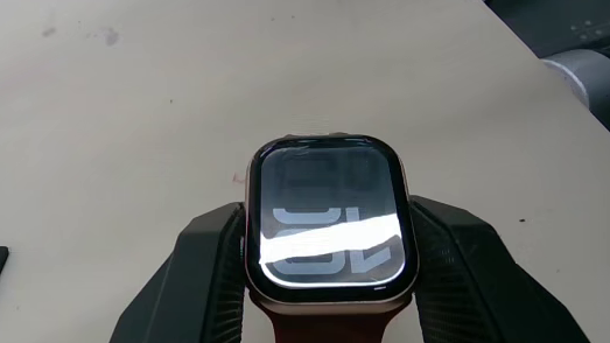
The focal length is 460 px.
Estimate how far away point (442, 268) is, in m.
0.076
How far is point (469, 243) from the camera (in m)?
0.073
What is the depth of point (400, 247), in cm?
8.6
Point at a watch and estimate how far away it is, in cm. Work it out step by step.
Position in the image: (331, 257)
Endpoints: (251, 297), (412, 288)
Apparent span = sqrt((412 - 251)**2 + (297 - 288)**2) = 161 px
Actual span ~ 2.9 cm
Distance from the camera = focal length * actual span / apparent span = 460 * 2.9 / 161 = 8.3 cm
